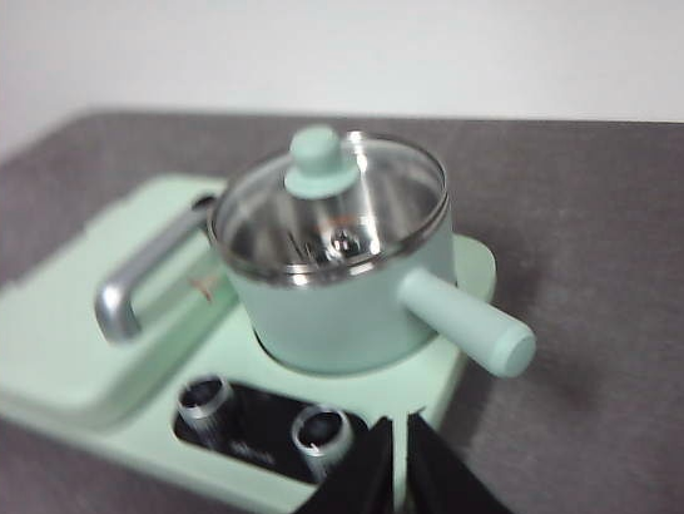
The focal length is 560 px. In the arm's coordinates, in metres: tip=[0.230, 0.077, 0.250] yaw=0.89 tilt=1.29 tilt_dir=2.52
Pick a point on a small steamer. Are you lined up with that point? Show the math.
Small steamer: at (343, 315)
Going straight down, the gripper lands: below the image
Gap right in the image: about -0.055 m
Gap up in the image: about 0.181 m
Image right, in the arm's axes = (cos(yaw), sin(yaw)) = (cos(0.89), sin(0.89)) = (0.629, 0.777)
Image up, in the arm's axes = (-sin(yaw), cos(yaw)) = (-0.777, 0.629)
Move = gap right * image right + gap up * image up = -0.055 * (0.629, 0.777) + 0.181 * (-0.777, 0.629) = (-0.175, 0.071) m
Goal = tip + move = (0.230, 0.077) + (-0.175, 0.071) = (0.055, 0.148) m
Length of the move = sqrt((-0.175)^2 + 0.071^2) = 0.189 m
Lined up (within 0.02 m)? 0.189 >= 0.02, so no
